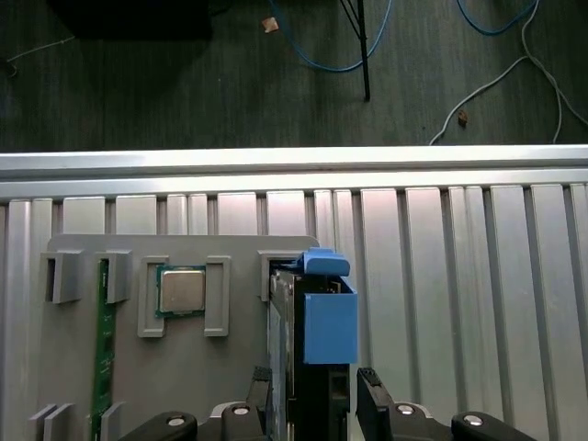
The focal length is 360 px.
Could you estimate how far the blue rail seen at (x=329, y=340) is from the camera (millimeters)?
around 134 millimeters

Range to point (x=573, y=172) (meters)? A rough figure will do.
around 0.33 meters

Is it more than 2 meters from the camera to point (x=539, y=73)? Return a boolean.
false

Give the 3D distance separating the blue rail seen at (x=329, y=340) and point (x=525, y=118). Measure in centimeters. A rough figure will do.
around 144 centimeters

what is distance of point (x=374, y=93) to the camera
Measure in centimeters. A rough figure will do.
around 120 centimeters

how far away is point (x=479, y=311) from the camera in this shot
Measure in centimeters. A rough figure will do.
around 31 centimeters

